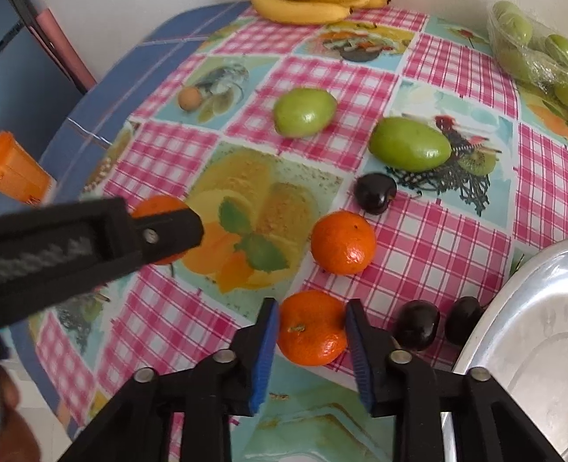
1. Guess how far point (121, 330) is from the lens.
18.0 cm.
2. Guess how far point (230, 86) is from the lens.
25.6 cm.
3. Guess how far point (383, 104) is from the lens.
20.1 cm.
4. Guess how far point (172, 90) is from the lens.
28.7 cm.
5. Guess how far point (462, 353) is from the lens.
9.6 cm.
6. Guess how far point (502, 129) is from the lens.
16.5 cm.
